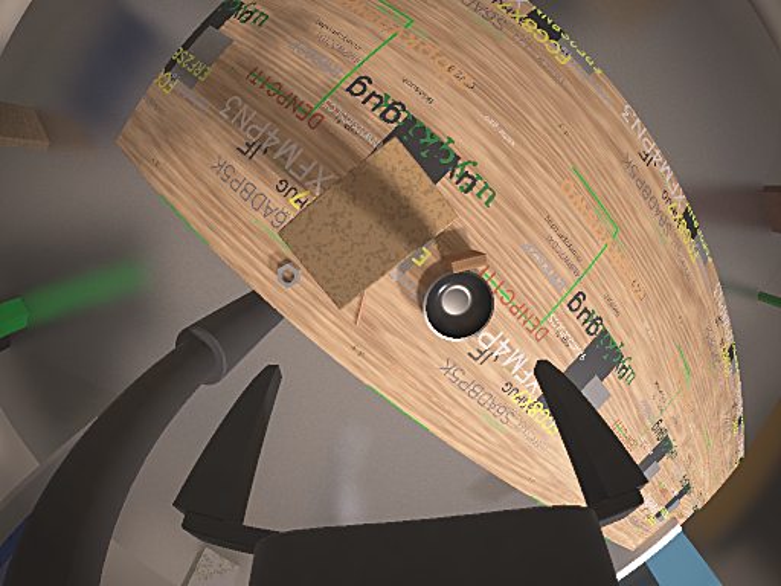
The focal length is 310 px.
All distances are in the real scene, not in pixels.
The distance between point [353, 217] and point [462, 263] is 19.9 centimeters.
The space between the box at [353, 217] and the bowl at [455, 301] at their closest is 6.3 centimeters.
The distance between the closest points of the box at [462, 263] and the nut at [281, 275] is 16.8 centimeters.
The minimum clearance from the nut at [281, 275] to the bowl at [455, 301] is 14.8 centimeters.
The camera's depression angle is 77 deg.
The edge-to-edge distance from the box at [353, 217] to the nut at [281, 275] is 7.5 centimeters.
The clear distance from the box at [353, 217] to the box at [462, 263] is 5.1 centimeters.
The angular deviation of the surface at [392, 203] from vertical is 90 deg.
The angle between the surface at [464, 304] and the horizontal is 2 deg.
